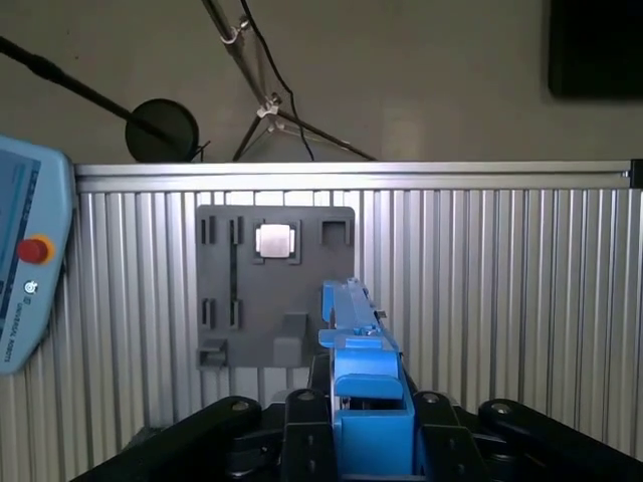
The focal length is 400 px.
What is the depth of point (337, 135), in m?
1.320
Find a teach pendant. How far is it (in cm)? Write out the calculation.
Location: (31, 262)
Edge pixels: (38, 146), (38, 344)
Apparent size = 344 - 146 = 198 px
Actual size ≈ 25.0 cm
Distance from the camera = focal length × actual size / apparent size = 400 × 25.0 / 198 = 50.5 cm
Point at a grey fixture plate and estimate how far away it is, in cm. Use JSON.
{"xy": [241, 290], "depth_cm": 52.1}
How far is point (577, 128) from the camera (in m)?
1.345
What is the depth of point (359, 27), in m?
1.316
